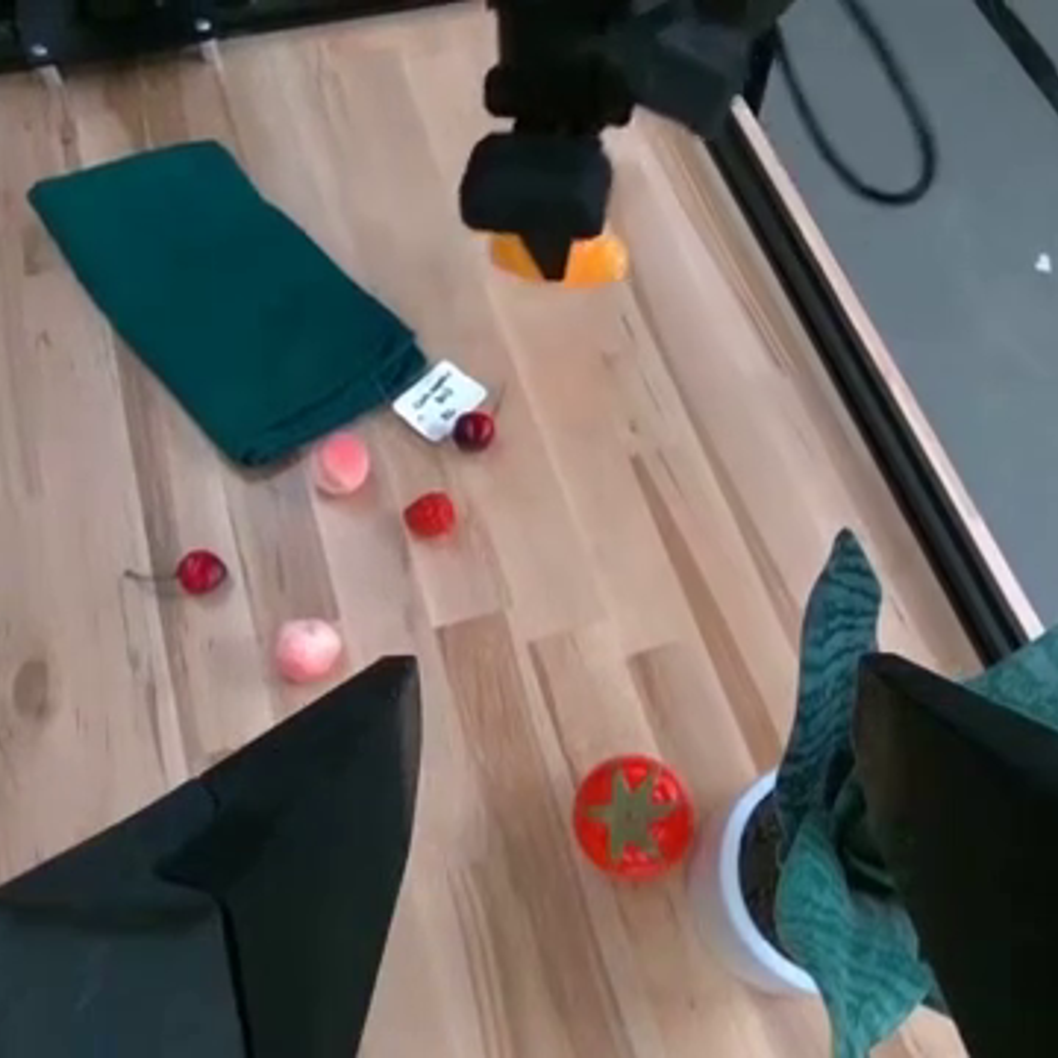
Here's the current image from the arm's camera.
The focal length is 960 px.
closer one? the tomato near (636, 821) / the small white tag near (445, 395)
The tomato

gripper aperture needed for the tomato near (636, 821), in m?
0.054m

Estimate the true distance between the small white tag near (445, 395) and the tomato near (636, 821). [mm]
267mm

